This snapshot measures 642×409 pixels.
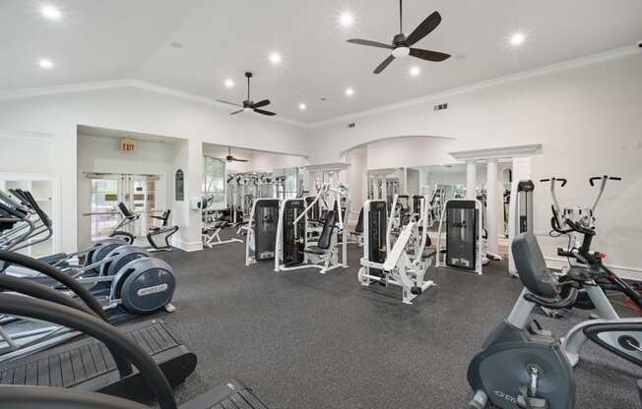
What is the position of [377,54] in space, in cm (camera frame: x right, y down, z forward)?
(97, -258, 486)

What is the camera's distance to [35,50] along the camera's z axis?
369 cm

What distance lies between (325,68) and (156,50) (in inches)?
115

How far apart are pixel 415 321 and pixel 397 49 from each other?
3.23 metres

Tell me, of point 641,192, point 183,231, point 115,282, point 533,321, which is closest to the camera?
point 533,321

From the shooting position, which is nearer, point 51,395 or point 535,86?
point 51,395

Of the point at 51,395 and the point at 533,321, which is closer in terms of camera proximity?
the point at 51,395

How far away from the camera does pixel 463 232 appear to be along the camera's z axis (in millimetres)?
5340

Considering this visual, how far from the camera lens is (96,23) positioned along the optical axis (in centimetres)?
343

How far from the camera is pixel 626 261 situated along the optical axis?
4719mm

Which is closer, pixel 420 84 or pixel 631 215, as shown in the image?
pixel 631 215

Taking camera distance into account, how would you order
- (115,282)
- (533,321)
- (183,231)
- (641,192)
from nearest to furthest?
(533,321) < (115,282) < (641,192) < (183,231)

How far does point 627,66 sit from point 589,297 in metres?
4.83

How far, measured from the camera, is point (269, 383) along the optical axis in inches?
82.0

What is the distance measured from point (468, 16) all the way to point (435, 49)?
932 millimetres

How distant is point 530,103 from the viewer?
557 cm

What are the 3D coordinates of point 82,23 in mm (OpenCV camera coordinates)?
(-2841, -2161, 3363)

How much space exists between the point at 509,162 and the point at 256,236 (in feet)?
21.5

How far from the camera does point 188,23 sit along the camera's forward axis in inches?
157

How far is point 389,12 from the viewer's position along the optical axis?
377 centimetres

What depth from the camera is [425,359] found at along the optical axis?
94.7 inches

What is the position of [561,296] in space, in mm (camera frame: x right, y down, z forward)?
(1851, 708, 2174)

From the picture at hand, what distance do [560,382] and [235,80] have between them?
21.2ft
